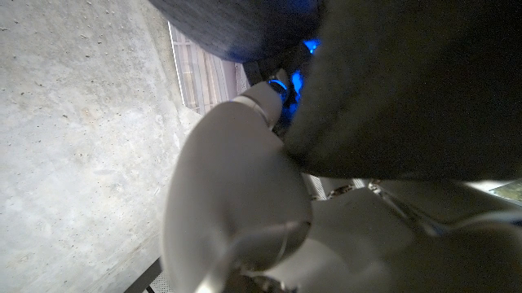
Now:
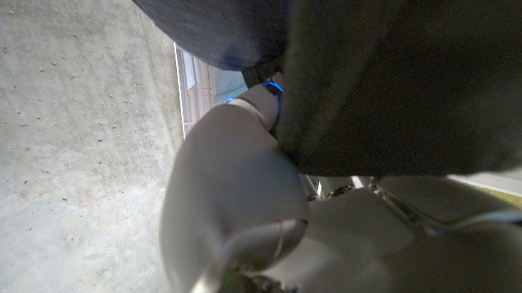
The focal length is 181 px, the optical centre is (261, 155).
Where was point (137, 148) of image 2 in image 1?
[127, 69]
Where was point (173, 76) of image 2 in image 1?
out of view
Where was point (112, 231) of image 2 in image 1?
[117, 151]
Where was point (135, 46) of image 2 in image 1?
out of view
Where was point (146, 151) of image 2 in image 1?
[137, 74]
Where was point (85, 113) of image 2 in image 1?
[65, 21]
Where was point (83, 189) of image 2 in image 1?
[81, 107]
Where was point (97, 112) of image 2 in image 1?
[78, 22]
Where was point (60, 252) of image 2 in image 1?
[73, 165]
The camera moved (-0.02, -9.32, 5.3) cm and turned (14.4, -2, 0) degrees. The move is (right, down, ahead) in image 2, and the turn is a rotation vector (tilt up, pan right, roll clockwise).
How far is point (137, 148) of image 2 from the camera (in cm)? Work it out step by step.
Same point in image 1: (127, 69)
Lens distortion: small, but non-square pixels can throw off triangulation
Estimated depth ≈ 69.8 cm
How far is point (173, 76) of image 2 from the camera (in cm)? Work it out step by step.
Same point in image 1: out of view, so can't triangulate
Estimated depth ≈ 75.5 cm
